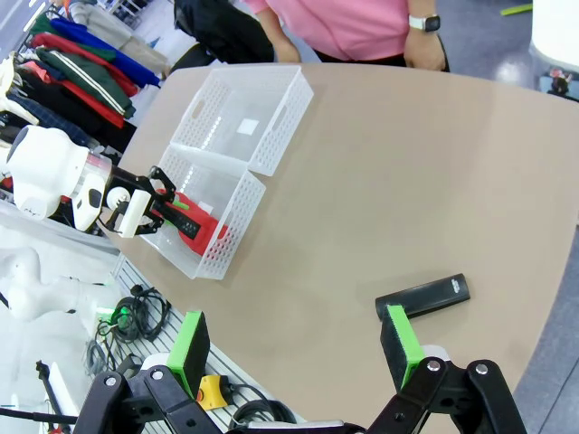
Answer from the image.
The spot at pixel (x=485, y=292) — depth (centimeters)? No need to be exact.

~36cm

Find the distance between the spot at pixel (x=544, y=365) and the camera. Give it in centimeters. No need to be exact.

~86cm

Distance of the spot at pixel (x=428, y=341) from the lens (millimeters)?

~376mm

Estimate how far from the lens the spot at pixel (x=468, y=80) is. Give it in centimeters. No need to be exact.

~45cm

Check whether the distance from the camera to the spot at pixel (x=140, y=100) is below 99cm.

no

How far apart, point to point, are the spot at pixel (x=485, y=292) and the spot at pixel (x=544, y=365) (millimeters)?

~963mm

